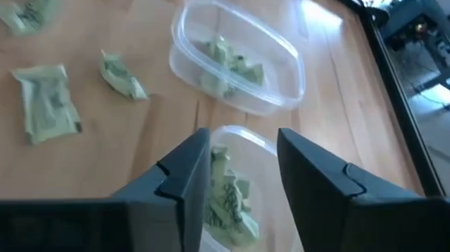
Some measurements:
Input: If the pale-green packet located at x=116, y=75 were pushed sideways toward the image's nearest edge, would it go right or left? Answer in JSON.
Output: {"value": "left"}
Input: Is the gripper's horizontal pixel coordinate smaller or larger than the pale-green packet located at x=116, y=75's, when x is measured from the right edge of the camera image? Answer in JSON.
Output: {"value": "smaller"}
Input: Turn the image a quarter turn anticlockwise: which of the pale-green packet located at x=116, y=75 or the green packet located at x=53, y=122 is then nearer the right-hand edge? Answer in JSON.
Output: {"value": "the green packet"}
